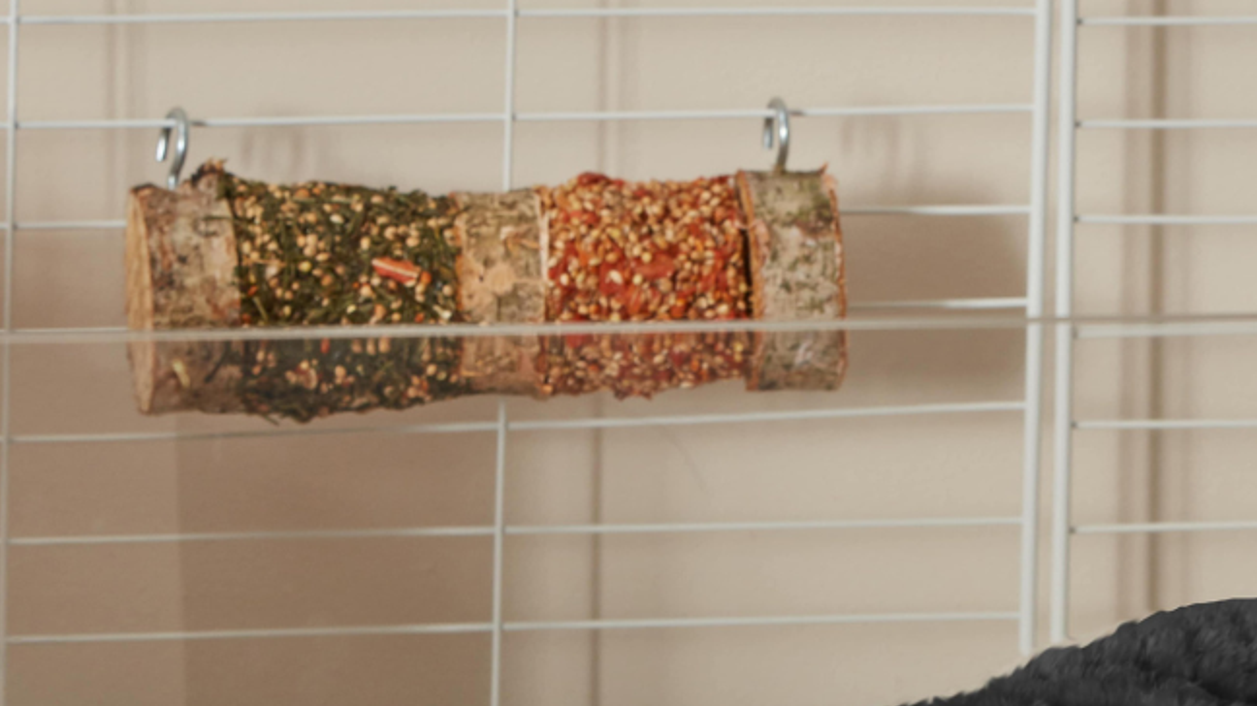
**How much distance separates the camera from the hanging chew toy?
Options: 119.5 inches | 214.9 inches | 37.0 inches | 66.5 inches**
37.0 inches

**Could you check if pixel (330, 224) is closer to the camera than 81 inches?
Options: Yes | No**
Yes

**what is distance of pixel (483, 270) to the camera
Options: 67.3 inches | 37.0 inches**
37.0 inches

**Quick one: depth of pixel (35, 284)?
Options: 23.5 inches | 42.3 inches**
42.3 inches

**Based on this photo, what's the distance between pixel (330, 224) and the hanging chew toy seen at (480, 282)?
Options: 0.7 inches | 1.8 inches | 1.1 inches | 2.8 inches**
1.8 inches

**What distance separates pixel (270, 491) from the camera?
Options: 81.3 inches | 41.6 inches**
41.6 inches

